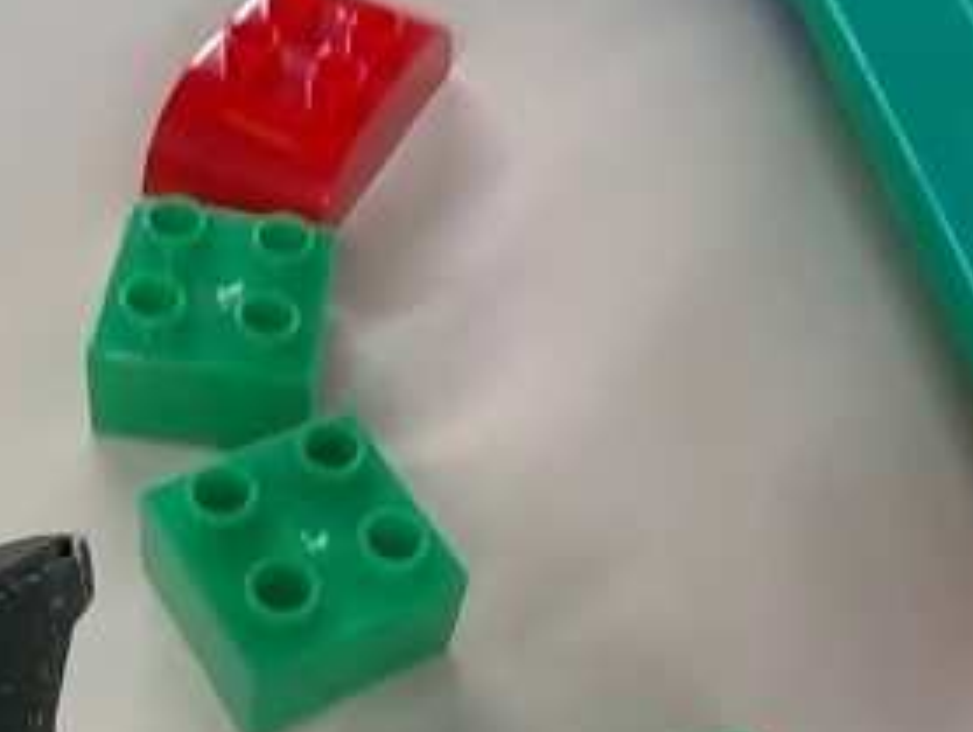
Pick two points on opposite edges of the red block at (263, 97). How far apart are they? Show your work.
Actual span ≈ 3.4 cm
Endpoints: (191, 68), (392, 149)
Apparent span = sqrt((392 - 191)^2 + (149 - 68)^2) = 217 px
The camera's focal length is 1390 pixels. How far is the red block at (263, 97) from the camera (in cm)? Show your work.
Distance = focal length * actual span / apparent span = 1390 * 3.4 / 217 = 21.8 cm
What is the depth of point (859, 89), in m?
0.243
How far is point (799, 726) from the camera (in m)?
0.196
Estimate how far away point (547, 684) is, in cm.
19.6
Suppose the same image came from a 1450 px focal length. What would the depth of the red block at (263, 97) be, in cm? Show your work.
Distance = focal length * actual span / apparent span = 1450 * 3.4 / 217 = 22.7 cm
